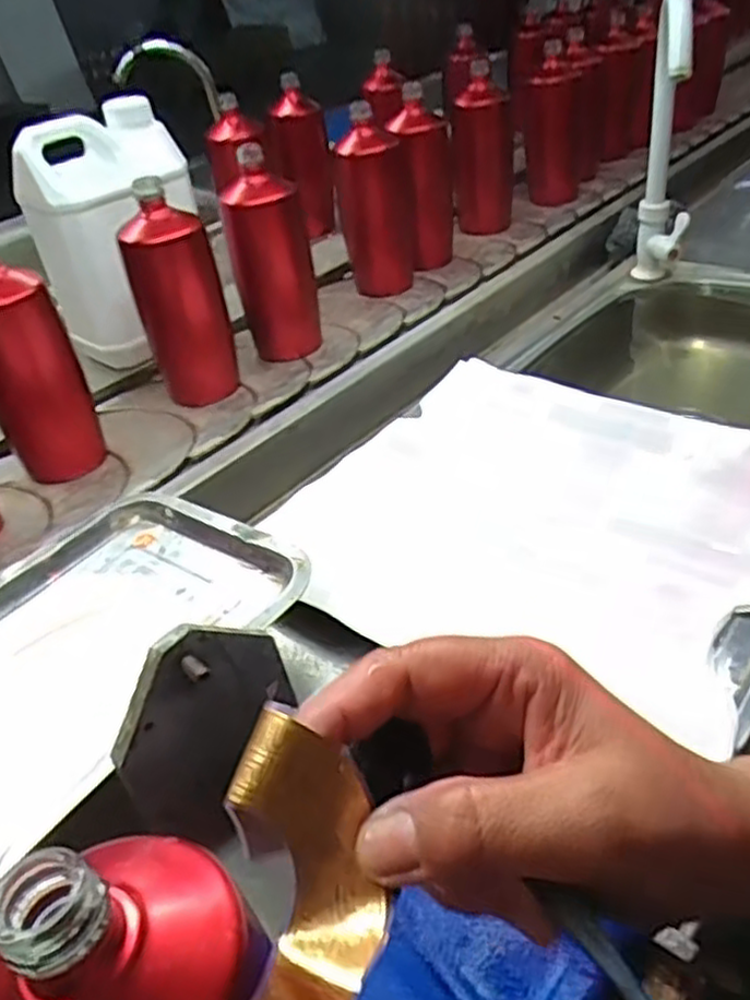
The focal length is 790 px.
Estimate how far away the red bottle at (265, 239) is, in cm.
82.1
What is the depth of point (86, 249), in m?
0.74
